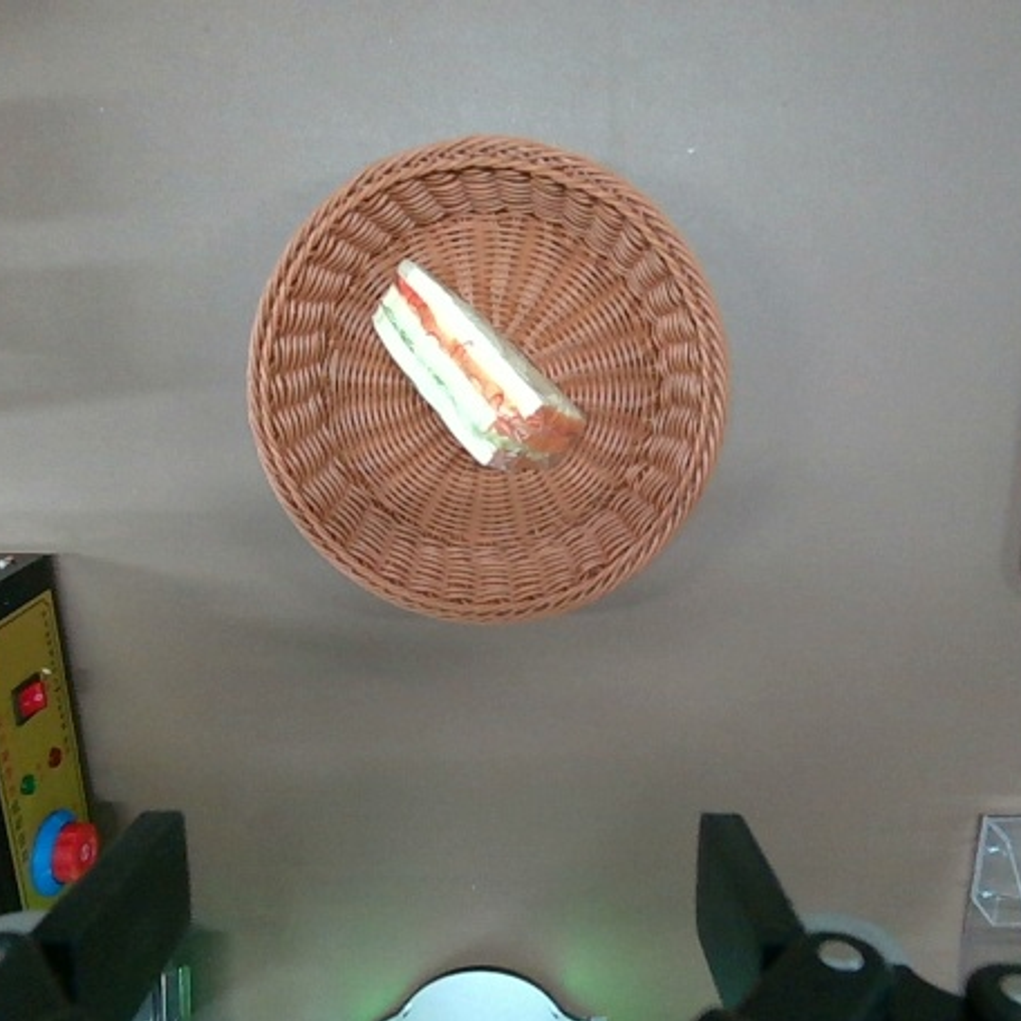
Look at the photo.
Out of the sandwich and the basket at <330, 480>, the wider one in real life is the basket.
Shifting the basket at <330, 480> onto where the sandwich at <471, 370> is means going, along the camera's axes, 98 mm right, 53 mm up and 98 mm back.
